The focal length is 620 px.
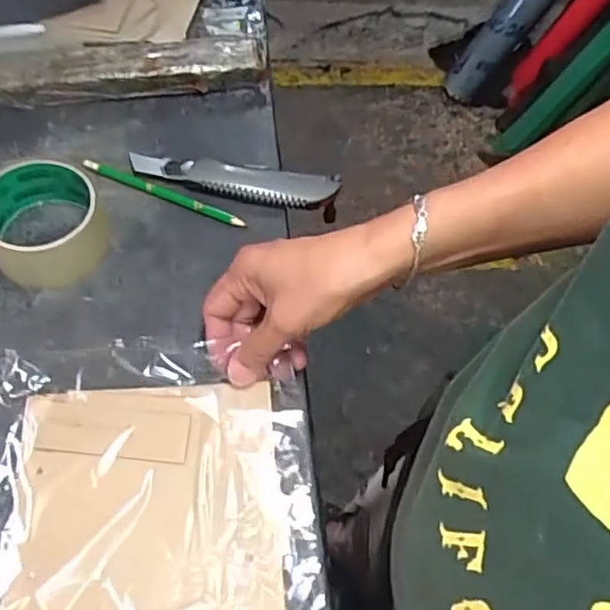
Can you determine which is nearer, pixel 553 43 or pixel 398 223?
pixel 398 223

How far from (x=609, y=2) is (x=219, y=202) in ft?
5.389

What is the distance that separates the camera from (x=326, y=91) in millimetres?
1940

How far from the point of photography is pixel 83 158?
1.785ft

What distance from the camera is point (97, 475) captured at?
403 millimetres

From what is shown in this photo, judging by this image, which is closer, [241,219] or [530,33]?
[241,219]

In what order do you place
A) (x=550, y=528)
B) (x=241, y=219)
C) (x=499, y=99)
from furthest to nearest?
(x=499, y=99)
(x=241, y=219)
(x=550, y=528)

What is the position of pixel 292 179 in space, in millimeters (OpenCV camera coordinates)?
(-11, -108, 537)

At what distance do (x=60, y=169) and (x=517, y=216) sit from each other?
338 millimetres

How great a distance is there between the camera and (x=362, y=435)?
55.36 inches

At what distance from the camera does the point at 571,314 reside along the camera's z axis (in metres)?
0.263

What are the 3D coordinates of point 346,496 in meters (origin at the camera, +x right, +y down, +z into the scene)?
(0.084, 0.390, 1.272)

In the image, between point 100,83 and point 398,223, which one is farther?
point 100,83

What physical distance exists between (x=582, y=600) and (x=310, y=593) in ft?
0.676

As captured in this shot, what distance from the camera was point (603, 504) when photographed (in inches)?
8.56

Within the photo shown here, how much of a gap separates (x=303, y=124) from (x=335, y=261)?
158.0 cm

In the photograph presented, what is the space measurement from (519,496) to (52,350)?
330mm

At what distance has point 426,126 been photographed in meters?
1.902

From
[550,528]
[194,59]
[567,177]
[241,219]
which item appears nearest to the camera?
[550,528]

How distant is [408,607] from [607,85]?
178.3 centimetres

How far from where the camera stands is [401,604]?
0.314 metres

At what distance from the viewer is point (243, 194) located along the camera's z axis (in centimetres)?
52.7

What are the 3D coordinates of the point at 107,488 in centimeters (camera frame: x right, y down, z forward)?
(-12.8, 11.8, 40.0)
